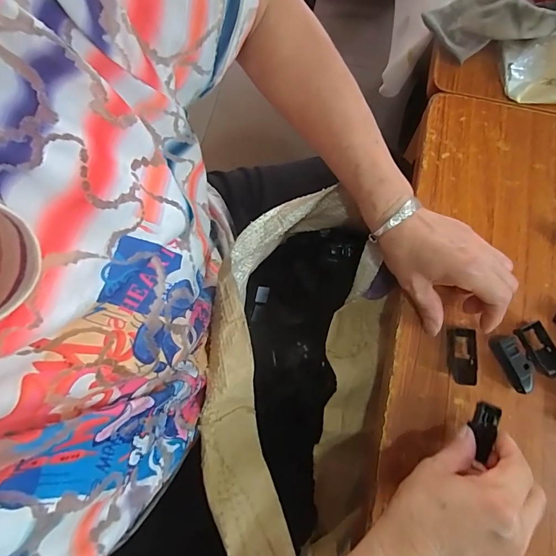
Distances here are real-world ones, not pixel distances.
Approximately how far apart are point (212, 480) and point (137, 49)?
1.148 feet

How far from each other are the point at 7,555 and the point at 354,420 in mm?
311

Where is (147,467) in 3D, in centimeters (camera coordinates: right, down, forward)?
(-8.8, 13.0, 29.8)

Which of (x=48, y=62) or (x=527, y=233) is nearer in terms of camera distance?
(x=48, y=62)

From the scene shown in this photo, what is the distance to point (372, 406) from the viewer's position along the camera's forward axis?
432 mm

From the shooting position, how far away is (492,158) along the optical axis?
389mm

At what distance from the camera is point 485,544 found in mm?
246

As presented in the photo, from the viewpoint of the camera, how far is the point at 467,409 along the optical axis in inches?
13.91

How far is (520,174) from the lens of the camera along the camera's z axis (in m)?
0.38

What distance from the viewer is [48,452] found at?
8.34 inches

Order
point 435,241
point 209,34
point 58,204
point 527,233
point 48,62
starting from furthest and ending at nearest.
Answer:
point 527,233
point 435,241
point 209,34
point 58,204
point 48,62

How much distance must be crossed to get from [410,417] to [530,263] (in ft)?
0.67

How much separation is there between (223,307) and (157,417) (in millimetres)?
102

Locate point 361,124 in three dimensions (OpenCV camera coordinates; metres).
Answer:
(0.075, -0.136, 0.308)

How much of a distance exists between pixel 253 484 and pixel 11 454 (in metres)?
0.24

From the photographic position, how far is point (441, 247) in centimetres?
30.3

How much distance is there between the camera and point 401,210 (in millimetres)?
317

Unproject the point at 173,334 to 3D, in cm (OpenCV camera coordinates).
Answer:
(-6.9, 3.6, 27.8)

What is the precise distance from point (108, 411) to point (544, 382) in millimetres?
371

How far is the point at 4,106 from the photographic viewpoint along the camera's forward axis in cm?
17.0

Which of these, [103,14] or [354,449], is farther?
[354,449]

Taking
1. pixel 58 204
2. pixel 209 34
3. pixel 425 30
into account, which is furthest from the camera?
pixel 425 30
